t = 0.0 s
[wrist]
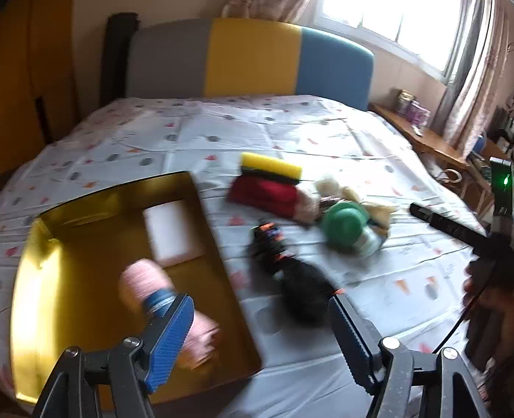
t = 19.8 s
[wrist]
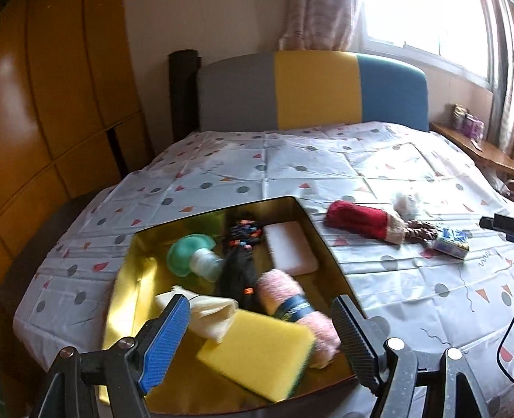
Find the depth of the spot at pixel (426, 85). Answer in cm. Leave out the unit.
74.7
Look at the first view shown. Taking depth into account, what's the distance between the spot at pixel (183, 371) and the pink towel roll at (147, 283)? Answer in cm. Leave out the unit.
9.5
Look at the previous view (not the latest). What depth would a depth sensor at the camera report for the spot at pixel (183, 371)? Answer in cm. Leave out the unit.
16.9
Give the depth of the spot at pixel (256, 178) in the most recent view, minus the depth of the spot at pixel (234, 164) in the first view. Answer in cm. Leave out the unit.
8.6
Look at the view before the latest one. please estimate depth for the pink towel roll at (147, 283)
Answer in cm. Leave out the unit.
19.4
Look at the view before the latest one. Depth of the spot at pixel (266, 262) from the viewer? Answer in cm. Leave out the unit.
25.3
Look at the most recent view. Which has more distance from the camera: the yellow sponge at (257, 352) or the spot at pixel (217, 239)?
spot at pixel (217, 239)
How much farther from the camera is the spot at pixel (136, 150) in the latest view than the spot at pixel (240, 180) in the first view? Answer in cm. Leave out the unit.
85.6
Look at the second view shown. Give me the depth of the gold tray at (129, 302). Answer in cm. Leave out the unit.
25.8
